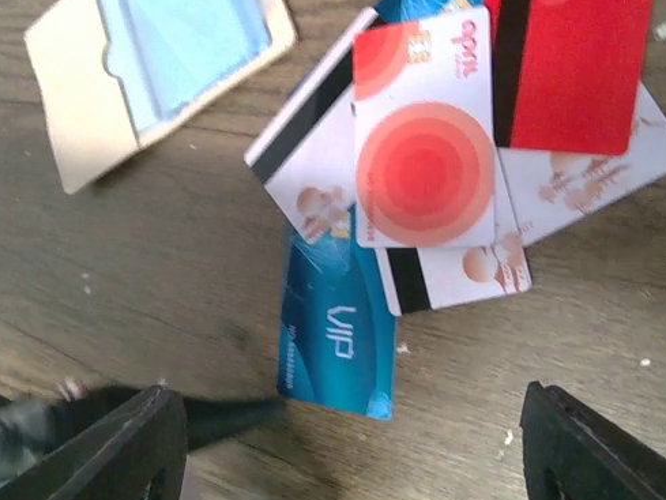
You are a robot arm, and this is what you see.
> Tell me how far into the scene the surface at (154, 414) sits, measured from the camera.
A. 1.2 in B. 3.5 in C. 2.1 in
B. 3.5 in
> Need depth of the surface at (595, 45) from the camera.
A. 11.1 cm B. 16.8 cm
B. 16.8 cm
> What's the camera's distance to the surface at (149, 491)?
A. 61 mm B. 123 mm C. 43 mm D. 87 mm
D. 87 mm
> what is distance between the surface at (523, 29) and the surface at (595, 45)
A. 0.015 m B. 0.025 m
B. 0.025 m
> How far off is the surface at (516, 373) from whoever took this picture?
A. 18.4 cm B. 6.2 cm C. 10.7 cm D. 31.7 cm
A. 18.4 cm
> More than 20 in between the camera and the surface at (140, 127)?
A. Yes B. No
B. No
